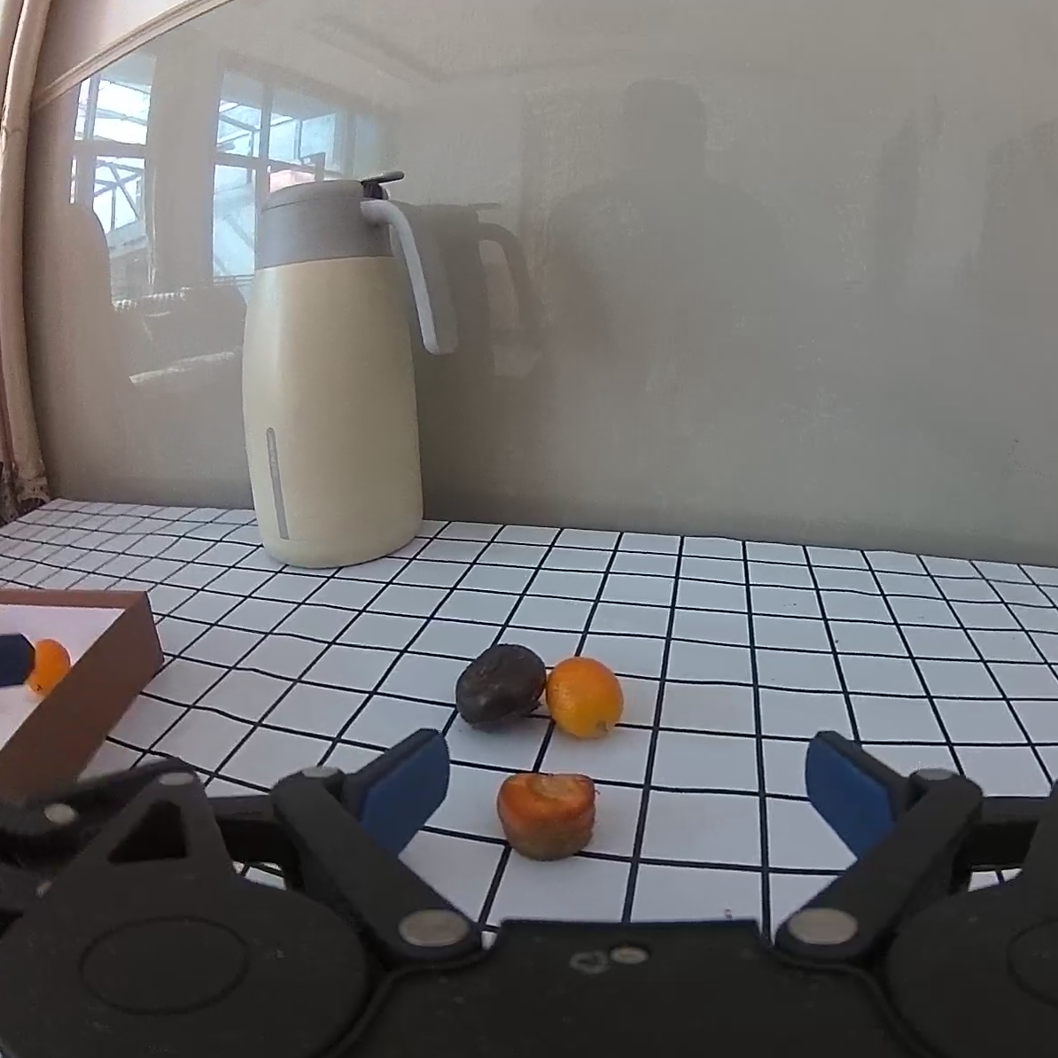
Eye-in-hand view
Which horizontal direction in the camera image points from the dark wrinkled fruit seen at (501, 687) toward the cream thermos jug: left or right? left
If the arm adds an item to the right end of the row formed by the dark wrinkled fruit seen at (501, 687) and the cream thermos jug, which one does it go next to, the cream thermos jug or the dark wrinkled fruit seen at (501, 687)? the dark wrinkled fruit
